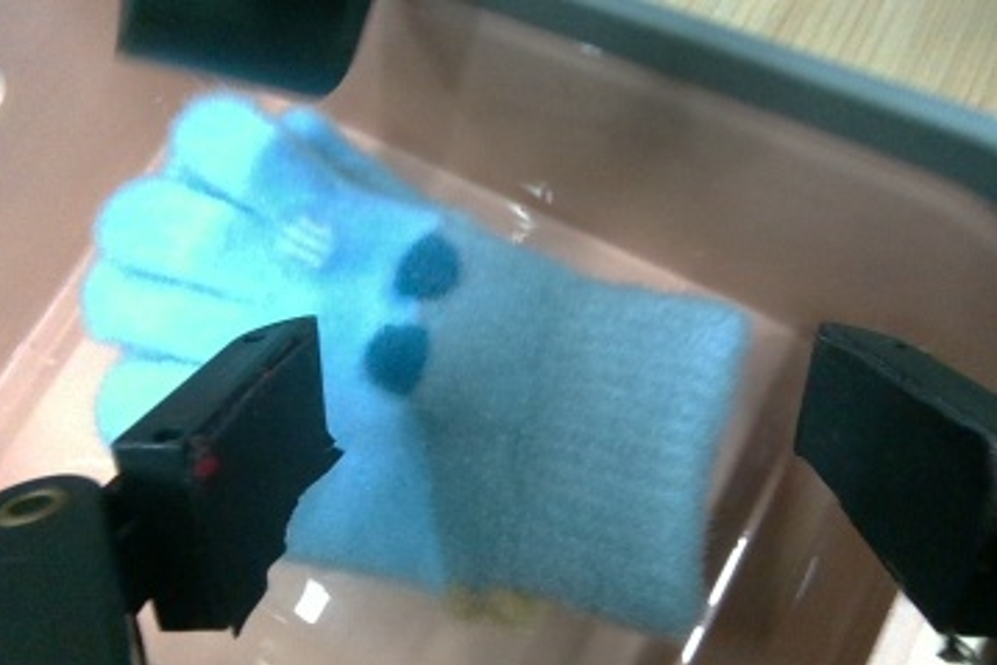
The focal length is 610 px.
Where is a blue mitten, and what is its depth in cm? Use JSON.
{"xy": [533, 382], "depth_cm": 11.6}
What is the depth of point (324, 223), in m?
0.122
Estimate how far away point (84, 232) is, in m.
0.212
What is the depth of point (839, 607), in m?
0.128
